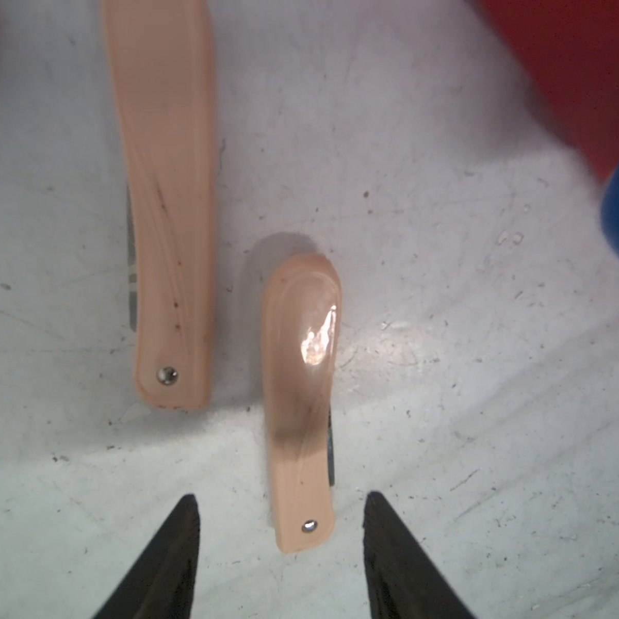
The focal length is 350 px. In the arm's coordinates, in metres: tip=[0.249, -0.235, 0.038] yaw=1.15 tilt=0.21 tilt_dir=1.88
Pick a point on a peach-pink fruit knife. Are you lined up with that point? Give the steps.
Peach-pink fruit knife: pixel (300, 387)
Where the gripper would land: (255, 446)
Offset right in the image ~ 0.012 m
Offset up in the image ~ 0.026 m
Image right, in the arm's axes = (cos(yaw), sin(yaw)) = (cos(1.15), sin(1.15)) = (0.408, 0.913)
Image up, in the arm's axes = (-sin(yaw), cos(yaw)) = (-0.913, 0.408)
Move = offset right * image right + offset up * image up = 0.012 * (0.408, 0.913) + 0.026 * (-0.913, 0.408) = (-0.019, 0.022) m
New position = tip + move = (0.249, -0.235) + (-0.019, 0.022) = (0.230, -0.213) m
Distance to move = sqrt((-0.019)**2 + 0.022**2) = 0.029 m
Lined up (within 0.02 m)? 0.029 >= 0.02, so no
